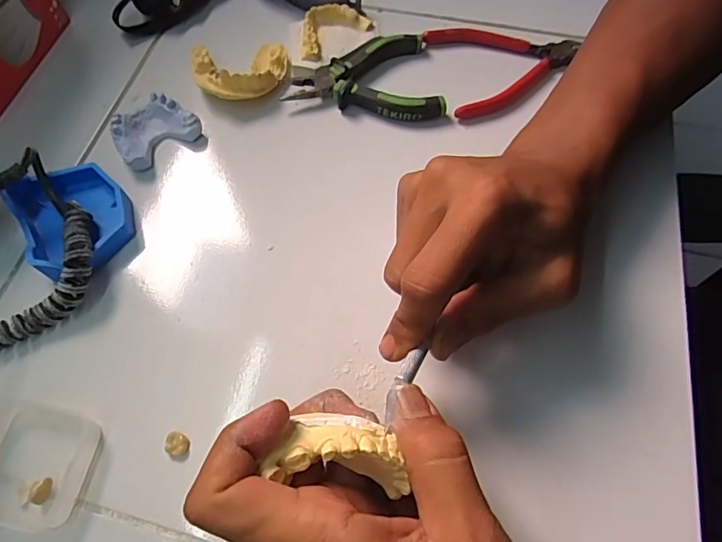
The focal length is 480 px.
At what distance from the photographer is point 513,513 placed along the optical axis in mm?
249

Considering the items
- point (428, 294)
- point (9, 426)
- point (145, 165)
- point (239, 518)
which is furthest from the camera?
point (145, 165)

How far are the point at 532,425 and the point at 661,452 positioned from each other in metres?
0.064

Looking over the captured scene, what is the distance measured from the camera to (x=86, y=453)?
0.827 ft

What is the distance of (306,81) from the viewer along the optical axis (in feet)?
1.161

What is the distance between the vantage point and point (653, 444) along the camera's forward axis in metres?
0.261

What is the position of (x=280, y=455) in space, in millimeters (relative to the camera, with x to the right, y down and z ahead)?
(-33, 75, 198)

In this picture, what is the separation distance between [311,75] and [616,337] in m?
0.267

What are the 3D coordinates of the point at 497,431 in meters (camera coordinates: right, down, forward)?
(0.071, 0.084, 0.263)

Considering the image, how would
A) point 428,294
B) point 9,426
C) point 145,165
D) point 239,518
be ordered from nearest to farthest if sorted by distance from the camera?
point 239,518
point 428,294
point 9,426
point 145,165

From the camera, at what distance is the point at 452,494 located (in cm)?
18.1

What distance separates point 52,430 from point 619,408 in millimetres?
304

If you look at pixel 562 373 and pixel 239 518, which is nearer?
pixel 239 518

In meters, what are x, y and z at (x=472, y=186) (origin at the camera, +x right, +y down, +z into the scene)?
(0.049, -0.038, 0.218)

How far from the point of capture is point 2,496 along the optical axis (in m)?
0.242

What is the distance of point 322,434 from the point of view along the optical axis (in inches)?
7.98

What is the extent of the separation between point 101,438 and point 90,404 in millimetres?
20

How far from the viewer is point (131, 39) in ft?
1.256

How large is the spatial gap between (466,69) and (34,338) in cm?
35.8

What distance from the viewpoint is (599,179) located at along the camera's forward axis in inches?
10.78

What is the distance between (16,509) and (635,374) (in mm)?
332

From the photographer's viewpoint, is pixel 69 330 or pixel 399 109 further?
pixel 399 109

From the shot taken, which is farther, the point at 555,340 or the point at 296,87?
the point at 296,87
